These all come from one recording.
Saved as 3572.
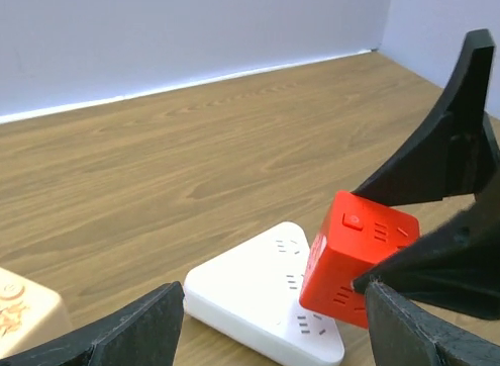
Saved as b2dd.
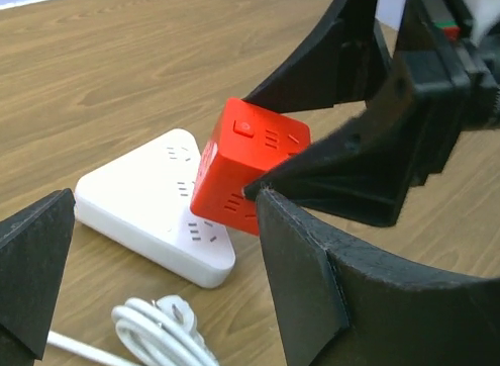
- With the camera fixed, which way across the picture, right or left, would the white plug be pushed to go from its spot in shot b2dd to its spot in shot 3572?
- Right.
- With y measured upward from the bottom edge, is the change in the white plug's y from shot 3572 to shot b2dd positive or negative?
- Positive.
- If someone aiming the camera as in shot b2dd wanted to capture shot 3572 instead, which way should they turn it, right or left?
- Left.
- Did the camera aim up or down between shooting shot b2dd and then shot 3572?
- Up.
